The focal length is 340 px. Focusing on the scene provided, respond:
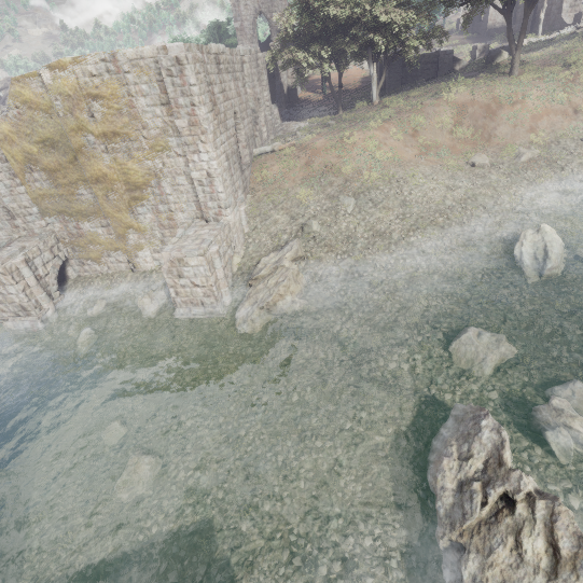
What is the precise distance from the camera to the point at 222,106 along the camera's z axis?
16.7 metres

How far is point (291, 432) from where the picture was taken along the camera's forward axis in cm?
1057

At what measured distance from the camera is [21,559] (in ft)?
32.2

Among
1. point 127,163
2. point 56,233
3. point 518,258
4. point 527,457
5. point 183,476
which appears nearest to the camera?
point 527,457

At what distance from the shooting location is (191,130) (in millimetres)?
14295

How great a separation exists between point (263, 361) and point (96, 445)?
611 centimetres

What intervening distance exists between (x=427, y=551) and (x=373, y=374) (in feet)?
15.7

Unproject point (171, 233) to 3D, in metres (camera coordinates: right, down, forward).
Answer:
(-5.96, -2.95, 17.42)

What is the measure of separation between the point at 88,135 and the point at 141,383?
1072 cm

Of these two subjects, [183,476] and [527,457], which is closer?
[527,457]

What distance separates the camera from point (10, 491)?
1156cm

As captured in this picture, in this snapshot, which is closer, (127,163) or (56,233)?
(127,163)

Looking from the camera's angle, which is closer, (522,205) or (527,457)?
(527,457)

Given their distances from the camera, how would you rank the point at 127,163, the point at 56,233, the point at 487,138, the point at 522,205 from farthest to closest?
the point at 487,138, the point at 56,233, the point at 522,205, the point at 127,163

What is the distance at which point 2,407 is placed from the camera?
47.1 feet

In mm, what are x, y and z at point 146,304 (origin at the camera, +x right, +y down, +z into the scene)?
(-6658, 558, 16197)

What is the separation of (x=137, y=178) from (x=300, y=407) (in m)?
12.5

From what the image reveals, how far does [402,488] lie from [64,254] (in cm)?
1887

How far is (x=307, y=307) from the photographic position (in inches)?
564

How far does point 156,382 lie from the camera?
13496mm

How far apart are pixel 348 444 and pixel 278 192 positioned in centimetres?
1439

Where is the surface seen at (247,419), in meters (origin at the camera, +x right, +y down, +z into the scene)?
(-1.38, 4.06, 11.25)

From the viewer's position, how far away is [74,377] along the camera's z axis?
14.7 meters
